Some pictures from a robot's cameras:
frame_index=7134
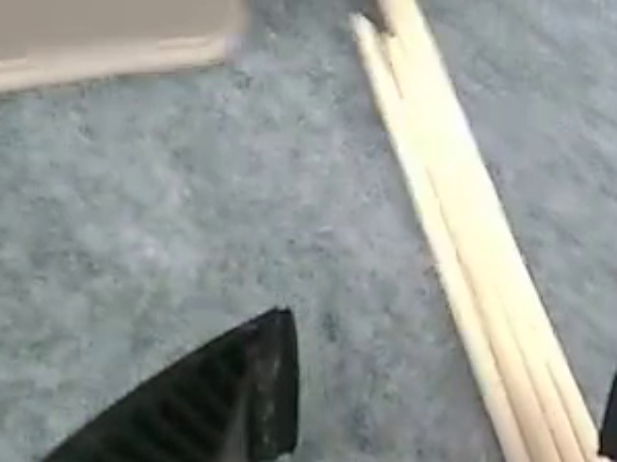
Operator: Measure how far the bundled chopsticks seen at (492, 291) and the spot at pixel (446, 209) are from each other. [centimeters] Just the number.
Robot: 2.1
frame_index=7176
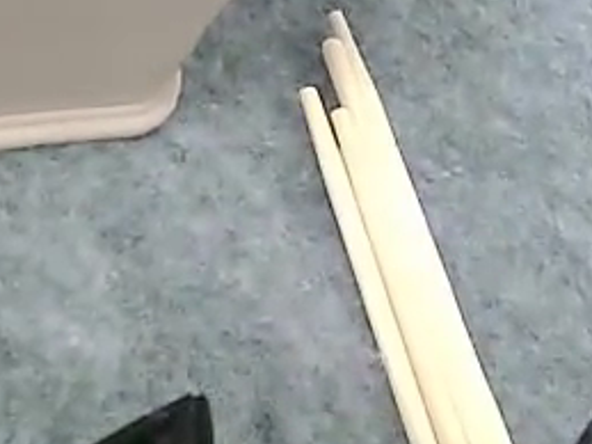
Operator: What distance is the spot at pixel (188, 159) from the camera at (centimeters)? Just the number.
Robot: 21.4
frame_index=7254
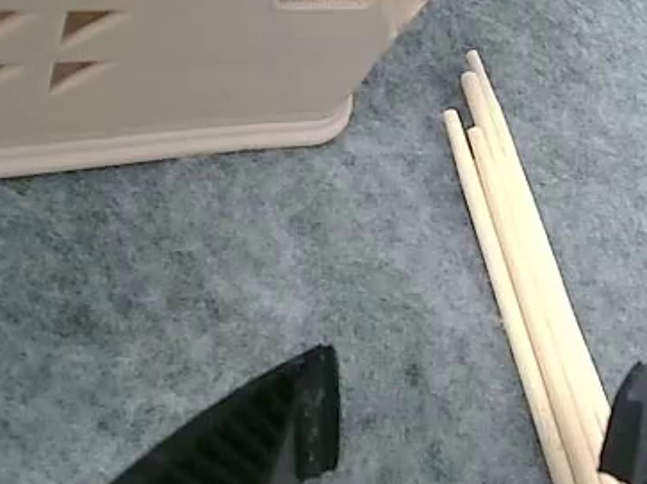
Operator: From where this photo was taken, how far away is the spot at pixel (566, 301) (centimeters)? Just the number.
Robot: 21.8
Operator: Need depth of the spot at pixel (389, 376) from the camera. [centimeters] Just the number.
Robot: 19.4
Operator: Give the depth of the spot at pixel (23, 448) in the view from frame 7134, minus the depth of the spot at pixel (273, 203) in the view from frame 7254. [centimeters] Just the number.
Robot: -3.4
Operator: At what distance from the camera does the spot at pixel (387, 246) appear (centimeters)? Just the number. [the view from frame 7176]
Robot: 22.3
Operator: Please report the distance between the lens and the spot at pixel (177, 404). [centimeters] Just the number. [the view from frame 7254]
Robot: 17.8
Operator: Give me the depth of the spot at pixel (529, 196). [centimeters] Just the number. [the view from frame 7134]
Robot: 22.8
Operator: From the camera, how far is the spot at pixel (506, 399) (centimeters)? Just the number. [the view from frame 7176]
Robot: 22.1
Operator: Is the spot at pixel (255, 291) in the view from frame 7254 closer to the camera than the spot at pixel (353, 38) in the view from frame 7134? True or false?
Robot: true
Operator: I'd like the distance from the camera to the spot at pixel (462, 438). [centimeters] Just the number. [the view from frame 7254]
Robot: 19.5
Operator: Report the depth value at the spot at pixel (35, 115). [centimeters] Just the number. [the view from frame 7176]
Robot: 20.1
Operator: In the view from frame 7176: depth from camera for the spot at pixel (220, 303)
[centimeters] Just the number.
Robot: 20.3
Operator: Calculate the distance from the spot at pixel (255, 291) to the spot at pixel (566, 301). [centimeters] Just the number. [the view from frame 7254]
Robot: 8.6
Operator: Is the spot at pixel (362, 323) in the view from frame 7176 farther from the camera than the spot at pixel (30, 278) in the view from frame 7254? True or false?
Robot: true
